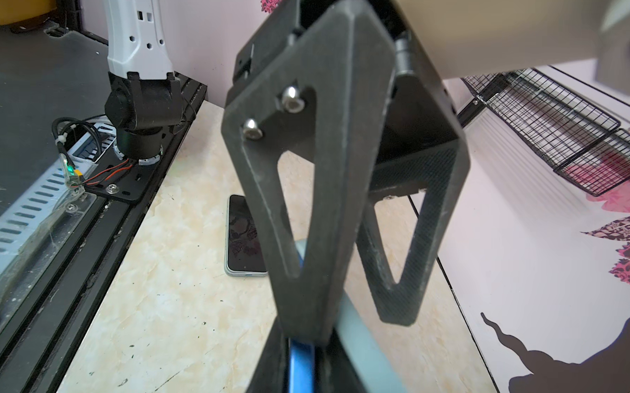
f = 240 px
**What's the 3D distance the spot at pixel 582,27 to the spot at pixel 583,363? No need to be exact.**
Roughly 648 millimetres

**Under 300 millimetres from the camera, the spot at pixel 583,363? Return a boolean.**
False

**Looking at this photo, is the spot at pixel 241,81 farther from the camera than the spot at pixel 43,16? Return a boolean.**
False

